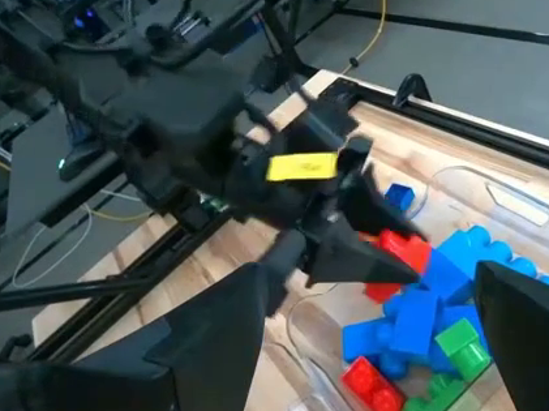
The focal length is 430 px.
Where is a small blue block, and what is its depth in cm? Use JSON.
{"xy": [410, 343], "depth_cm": 39.5}
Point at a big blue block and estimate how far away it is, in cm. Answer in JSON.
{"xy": [367, 335], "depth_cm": 44.9}
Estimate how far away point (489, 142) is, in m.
0.597
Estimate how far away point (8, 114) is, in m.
2.811
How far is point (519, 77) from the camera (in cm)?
201.4
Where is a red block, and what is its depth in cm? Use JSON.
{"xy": [369, 385], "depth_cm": 40.1}
